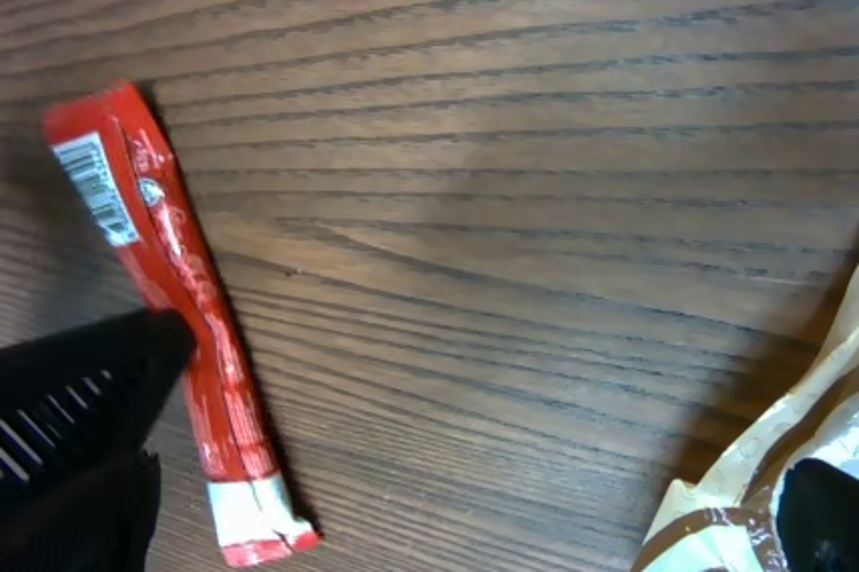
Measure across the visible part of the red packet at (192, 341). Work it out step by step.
Physical span ≈ 15.7 cm
Edge pixels: (89, 96), (284, 556)
Span in the image = √((284 − 89)² + (556 − 96)²) = 500 px
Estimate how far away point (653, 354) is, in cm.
15.2
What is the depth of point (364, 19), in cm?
15.4
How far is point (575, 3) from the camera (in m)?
0.14
